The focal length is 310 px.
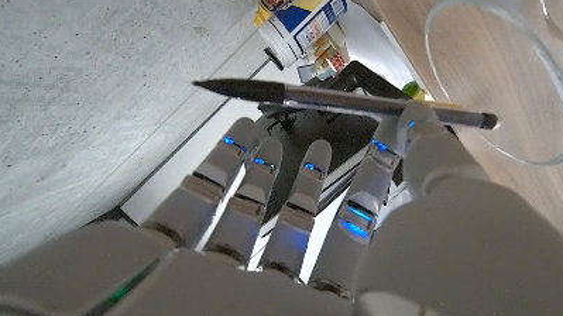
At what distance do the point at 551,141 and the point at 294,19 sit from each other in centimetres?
68.3

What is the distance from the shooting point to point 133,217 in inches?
96.81

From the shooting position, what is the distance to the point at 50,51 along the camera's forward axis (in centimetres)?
61.6

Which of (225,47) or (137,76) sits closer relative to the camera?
(137,76)

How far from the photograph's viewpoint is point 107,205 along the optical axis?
2167 millimetres

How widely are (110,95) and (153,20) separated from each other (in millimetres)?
252

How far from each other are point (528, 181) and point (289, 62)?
586 millimetres

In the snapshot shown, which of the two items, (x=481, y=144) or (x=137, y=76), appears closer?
(x=481, y=144)

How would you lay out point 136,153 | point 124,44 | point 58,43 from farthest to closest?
point 136,153
point 124,44
point 58,43

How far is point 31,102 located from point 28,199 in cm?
53.6

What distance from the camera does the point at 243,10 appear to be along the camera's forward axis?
111.9 cm

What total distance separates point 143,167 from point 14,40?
1.530 m

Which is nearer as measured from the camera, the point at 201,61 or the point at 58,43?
the point at 58,43

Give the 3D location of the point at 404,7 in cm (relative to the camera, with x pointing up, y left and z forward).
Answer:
(17.4, -15.8, 39.9)

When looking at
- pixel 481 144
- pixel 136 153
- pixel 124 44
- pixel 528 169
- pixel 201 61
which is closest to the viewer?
pixel 528 169

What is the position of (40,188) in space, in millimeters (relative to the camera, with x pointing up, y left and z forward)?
(-97, 720, 1078)

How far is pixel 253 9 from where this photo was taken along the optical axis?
118.5 cm

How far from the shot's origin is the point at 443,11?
0.507ft

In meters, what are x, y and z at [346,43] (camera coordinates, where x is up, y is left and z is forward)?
(0.341, -0.220, 1.046)

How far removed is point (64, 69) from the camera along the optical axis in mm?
686

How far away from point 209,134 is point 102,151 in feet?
3.778

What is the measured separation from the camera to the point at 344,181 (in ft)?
2.308

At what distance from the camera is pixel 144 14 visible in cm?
73.0
